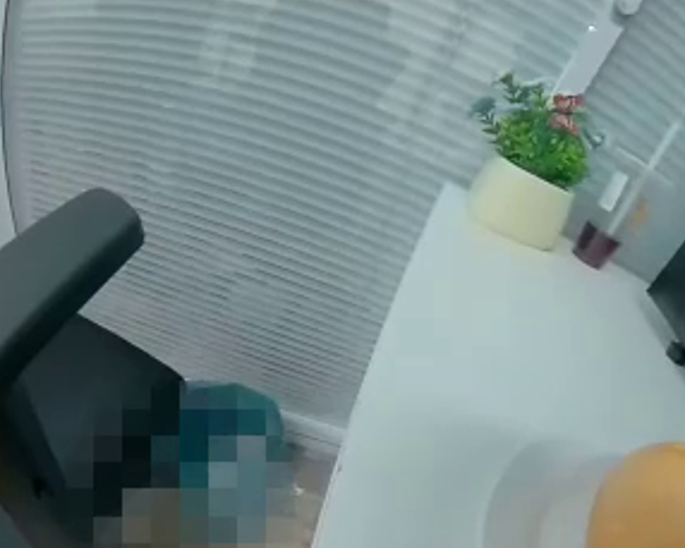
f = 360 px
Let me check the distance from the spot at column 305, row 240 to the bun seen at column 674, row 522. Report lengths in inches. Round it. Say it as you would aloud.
twenty-six inches
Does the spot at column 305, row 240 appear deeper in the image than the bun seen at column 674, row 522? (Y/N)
Y
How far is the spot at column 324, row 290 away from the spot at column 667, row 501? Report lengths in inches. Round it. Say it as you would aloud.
twenty-six inches
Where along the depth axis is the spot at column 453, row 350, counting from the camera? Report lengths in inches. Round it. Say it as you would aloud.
eight inches
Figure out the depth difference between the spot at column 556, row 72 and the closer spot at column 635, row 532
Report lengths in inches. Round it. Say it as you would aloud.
fifteen inches
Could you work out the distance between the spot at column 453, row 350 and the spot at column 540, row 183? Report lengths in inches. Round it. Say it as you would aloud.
eleven inches
